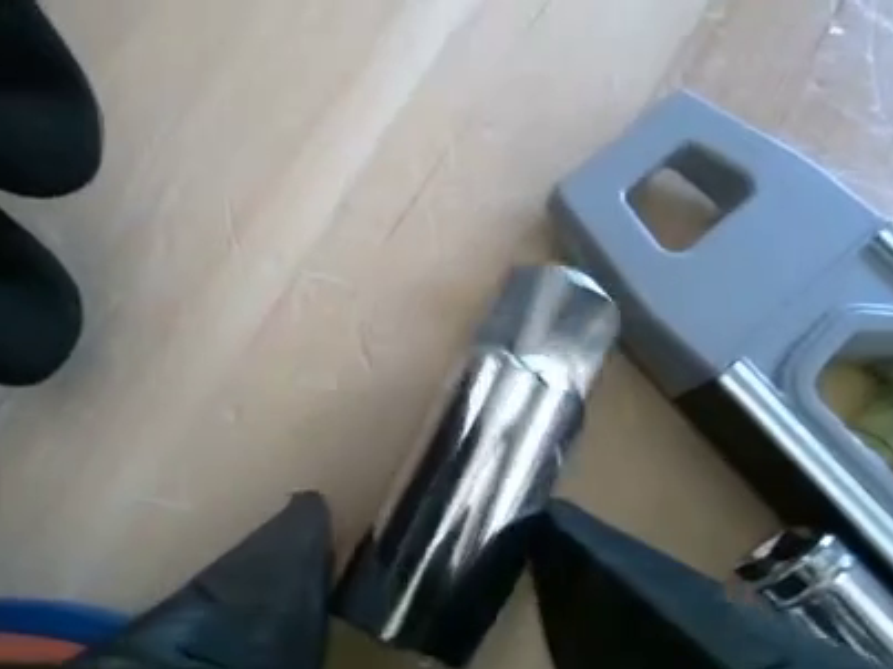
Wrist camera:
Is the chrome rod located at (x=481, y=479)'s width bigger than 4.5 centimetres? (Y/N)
N.
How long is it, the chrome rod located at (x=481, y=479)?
Roughly 5.9 centimetres.
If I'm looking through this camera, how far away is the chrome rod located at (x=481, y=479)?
Roughly 9.5 centimetres.
